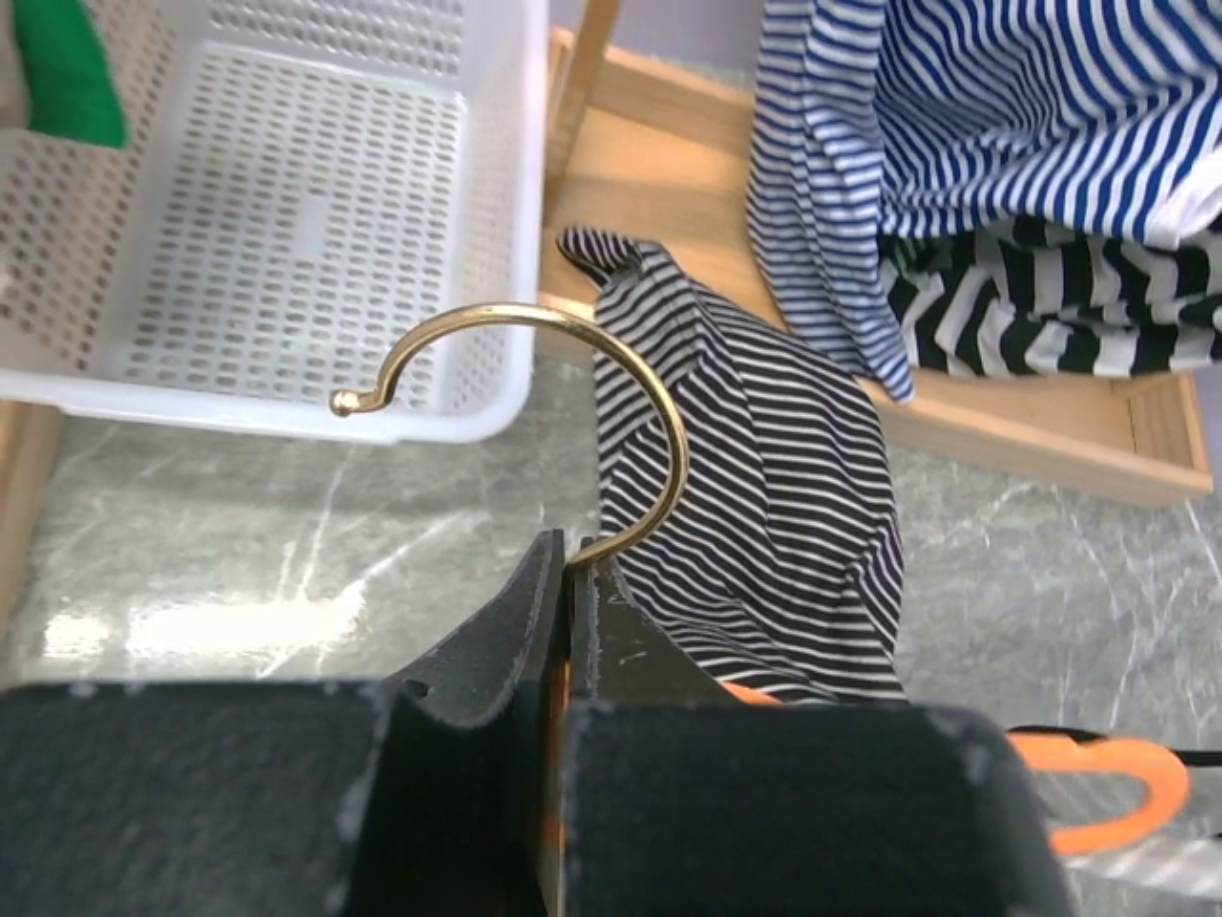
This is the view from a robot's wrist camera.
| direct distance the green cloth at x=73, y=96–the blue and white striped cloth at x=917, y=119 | 40.4 cm. |
